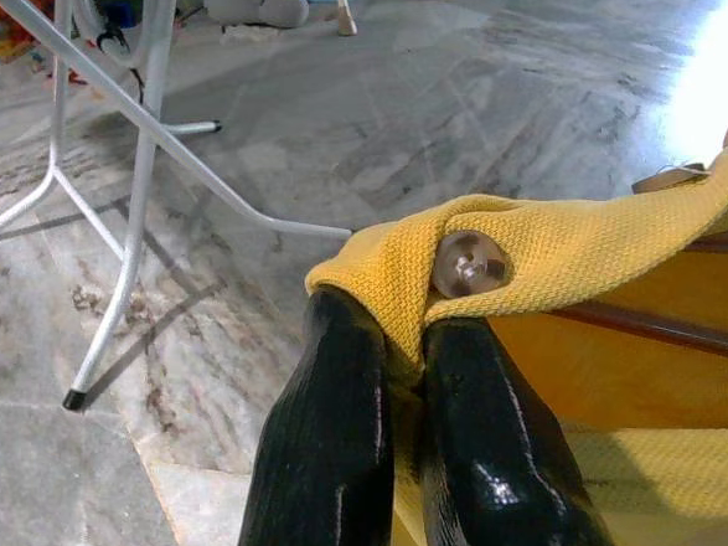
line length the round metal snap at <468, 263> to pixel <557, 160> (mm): 1305
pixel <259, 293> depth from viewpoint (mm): 970
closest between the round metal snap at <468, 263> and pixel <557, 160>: round metal snap at <468, 263>
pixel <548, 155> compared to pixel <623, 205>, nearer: pixel <623, 205>
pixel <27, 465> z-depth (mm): 756
